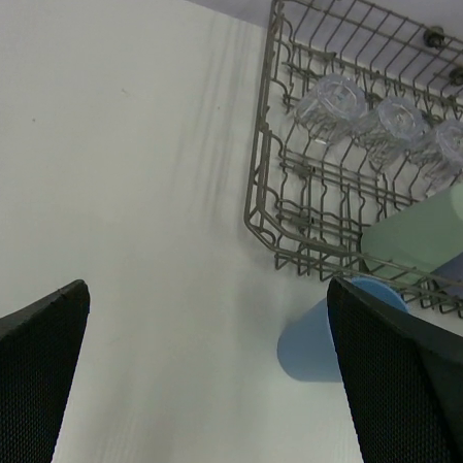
Q: Which vertical edge of the frame is the closest one to the blue cup at column 304, row 349, left or right?
A: right
Q: Which edge of the blue cup at column 304, row 349, right or left as the camera sees it, should a person grab to hold it at the end nearest the gripper?
A: left
